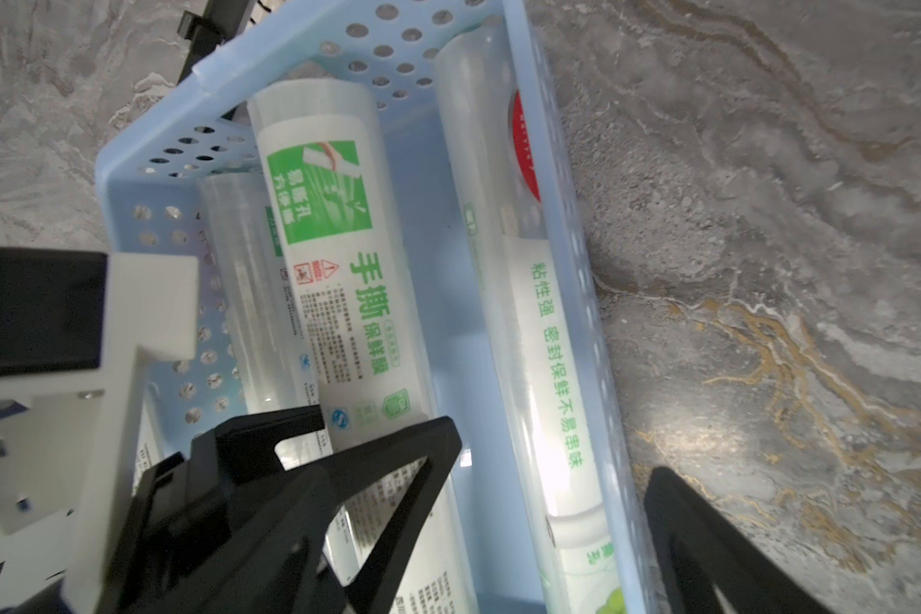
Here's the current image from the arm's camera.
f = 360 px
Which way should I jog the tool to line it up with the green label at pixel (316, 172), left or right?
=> I'd say left.
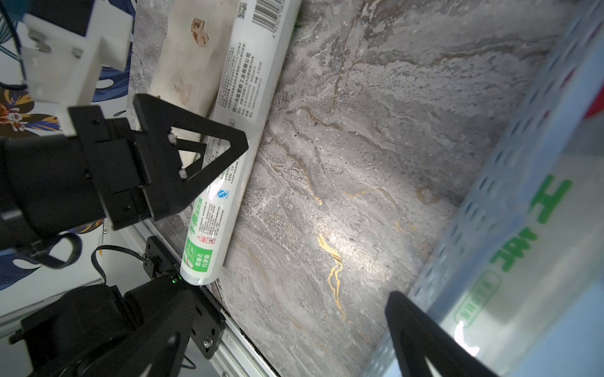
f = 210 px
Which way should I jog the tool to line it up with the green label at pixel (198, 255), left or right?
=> I'd say left.
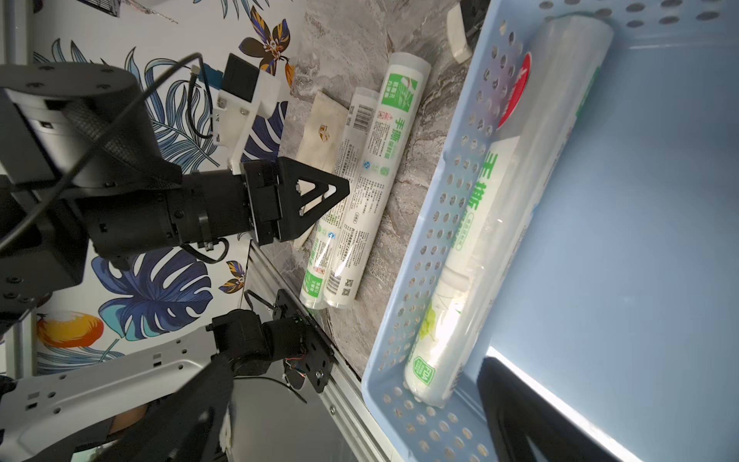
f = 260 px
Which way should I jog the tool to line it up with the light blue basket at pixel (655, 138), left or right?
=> I'd say right.
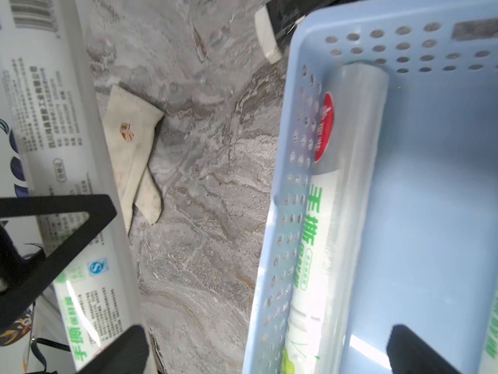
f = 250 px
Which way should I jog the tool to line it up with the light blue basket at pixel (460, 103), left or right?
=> I'd say right.
